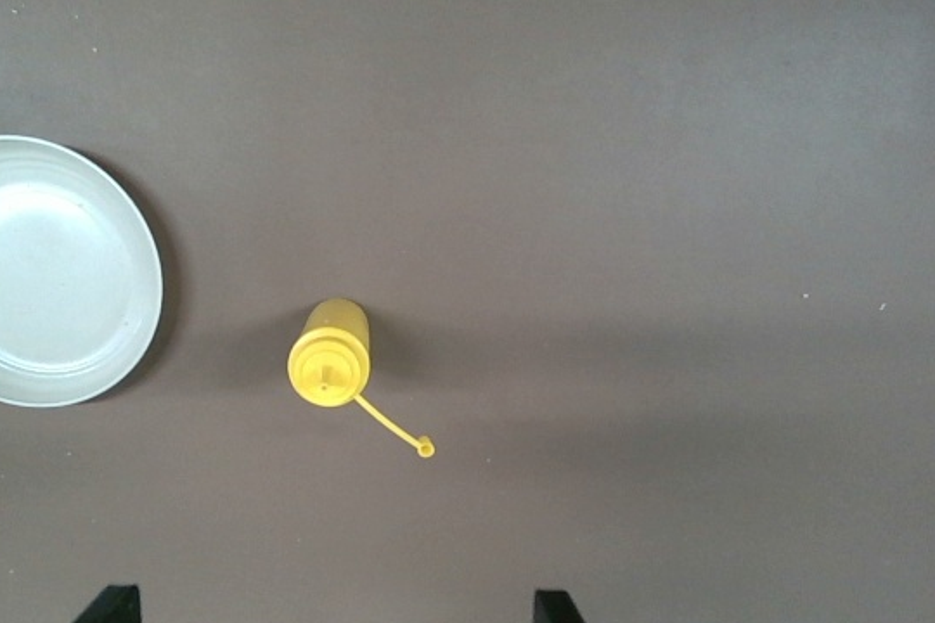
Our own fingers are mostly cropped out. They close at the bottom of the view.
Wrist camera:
Q: How far does the yellow squeeze bottle @ 331,353 sit from the gripper fingertips? A rough figure will do.
A: 9 inches
Q: How far does the plate @ 26,279 sit from the gripper fingertips? A rough figure will do.
A: 18 inches
